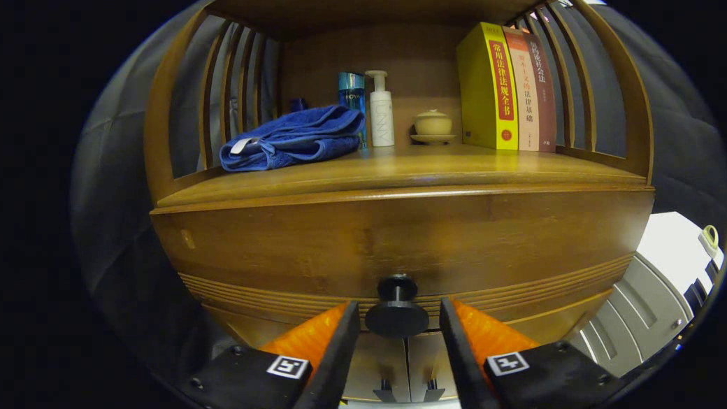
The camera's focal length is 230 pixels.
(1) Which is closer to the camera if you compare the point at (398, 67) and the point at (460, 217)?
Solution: point at (460, 217)
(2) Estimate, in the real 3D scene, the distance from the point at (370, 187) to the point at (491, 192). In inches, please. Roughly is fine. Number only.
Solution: 3
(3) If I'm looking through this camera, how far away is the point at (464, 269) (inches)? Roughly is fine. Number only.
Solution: 6
